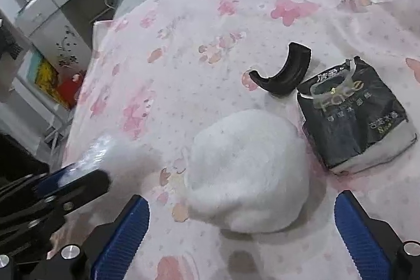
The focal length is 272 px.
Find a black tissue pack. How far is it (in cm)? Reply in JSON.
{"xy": [355, 119], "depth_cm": 14.0}
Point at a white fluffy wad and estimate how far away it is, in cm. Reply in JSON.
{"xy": [248, 170], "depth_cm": 12.3}
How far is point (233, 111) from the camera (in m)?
0.211
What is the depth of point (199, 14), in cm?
37.0
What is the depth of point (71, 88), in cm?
141.1
